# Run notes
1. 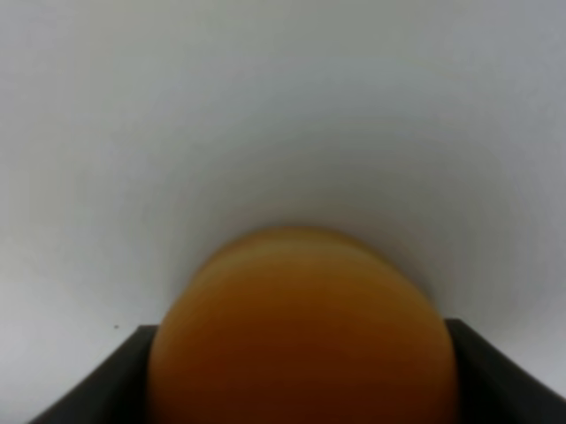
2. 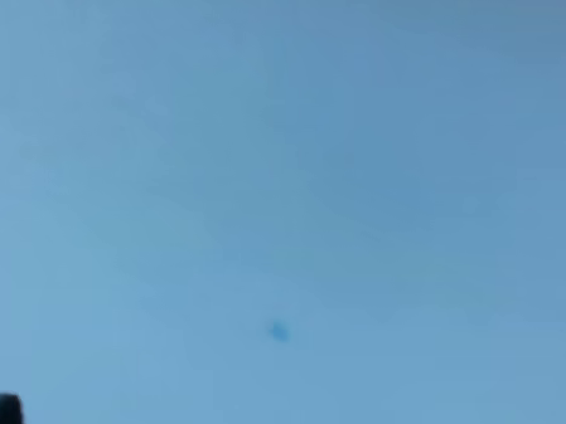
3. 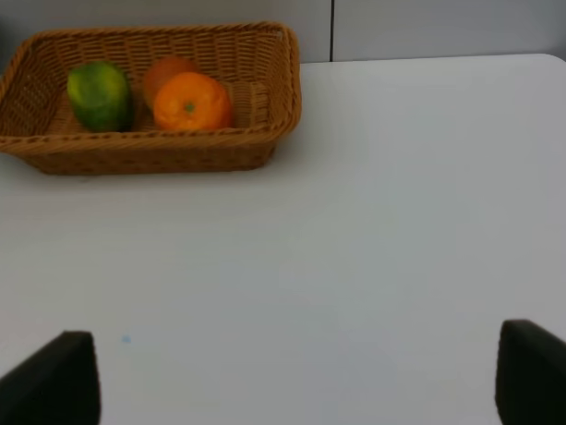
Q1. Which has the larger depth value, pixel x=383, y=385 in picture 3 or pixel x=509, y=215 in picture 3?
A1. pixel x=509, y=215 in picture 3

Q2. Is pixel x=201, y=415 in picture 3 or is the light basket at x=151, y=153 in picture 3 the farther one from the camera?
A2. the light basket at x=151, y=153 in picture 3

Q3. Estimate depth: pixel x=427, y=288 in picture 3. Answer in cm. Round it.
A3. Approximately 45 cm.

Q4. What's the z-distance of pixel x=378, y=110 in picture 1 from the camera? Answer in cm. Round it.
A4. It's about 12 cm away.

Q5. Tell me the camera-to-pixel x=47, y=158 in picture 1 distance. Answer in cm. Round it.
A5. The camera is 12 cm from pixel x=47, y=158 in picture 1.

